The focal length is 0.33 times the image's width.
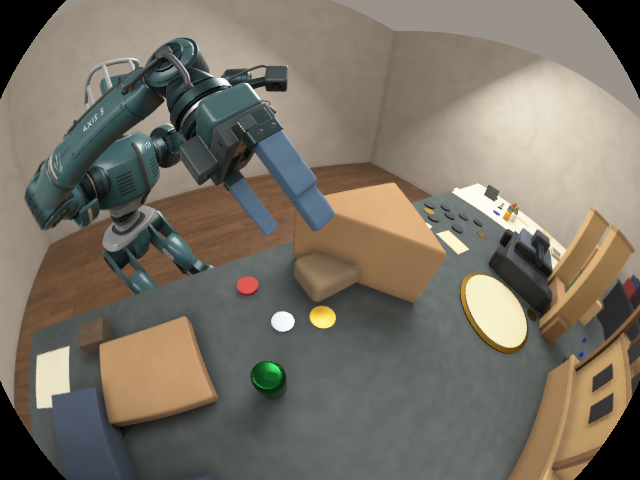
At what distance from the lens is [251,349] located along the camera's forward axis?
0.44 meters

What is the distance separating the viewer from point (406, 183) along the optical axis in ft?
11.80

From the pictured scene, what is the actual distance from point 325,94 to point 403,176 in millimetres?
2090

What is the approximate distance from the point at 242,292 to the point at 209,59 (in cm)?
275.0

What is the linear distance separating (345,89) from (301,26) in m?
1.33

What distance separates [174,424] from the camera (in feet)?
0.82

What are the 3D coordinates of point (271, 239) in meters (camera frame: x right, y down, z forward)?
(-0.451, -0.005, 1.922)

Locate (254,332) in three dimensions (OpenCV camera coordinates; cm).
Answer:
(-16.6, 23.4, 48.0)

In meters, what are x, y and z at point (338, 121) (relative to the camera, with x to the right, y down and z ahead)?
(0.320, -2.052, 3.245)

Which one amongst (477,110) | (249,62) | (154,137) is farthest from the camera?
(477,110)

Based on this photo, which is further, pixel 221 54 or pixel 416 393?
pixel 221 54

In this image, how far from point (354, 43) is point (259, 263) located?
379.1 cm

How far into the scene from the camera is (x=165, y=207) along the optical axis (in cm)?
214.5

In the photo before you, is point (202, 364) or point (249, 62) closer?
point (202, 364)

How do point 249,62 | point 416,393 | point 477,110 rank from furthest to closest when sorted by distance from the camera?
point 477,110, point 249,62, point 416,393

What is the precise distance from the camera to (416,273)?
0.54 metres

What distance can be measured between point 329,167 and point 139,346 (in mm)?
3721

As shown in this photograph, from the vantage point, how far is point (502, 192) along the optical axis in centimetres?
224.3

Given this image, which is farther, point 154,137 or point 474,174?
point 474,174

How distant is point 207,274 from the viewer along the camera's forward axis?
23.56 inches

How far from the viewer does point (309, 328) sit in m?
0.51

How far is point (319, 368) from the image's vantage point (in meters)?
0.43

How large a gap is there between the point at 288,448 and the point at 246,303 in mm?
391
